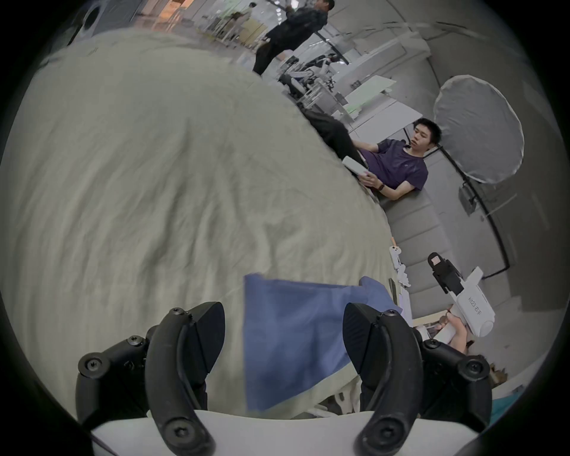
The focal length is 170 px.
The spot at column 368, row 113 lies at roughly 290.9 cm from the camera.
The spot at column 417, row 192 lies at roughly 93.6 cm from the camera.
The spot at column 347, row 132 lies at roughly 68.6 cm from the camera.
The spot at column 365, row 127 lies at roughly 278.8 cm from the camera.
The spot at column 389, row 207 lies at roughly 105.3 cm from the camera.
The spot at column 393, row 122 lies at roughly 231.7 cm from the camera.
